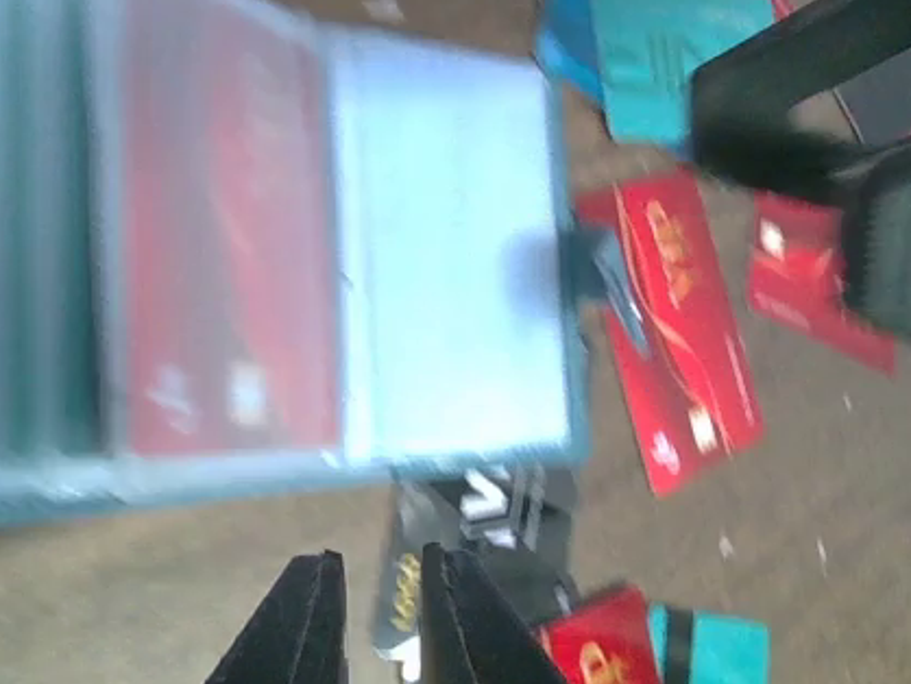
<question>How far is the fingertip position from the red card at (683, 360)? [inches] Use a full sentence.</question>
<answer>From the fingertips, the distance to the red card at (683, 360) comes to 7.0 inches.</answer>
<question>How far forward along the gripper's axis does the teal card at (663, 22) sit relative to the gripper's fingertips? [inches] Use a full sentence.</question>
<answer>The axial distance from the jaws to the teal card at (663, 22) is 7.9 inches.</answer>
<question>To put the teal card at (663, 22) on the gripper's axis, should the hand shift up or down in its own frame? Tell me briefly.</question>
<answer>Go up.</answer>
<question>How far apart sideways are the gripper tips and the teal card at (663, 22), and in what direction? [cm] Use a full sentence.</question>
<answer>Laterally, the teal card at (663, 22) lies away from the gripper tips by 8.6 centimetres right.</answer>
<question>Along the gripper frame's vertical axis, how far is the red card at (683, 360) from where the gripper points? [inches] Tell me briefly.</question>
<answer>It's 2.0 inches down in the gripper's frame.</answer>
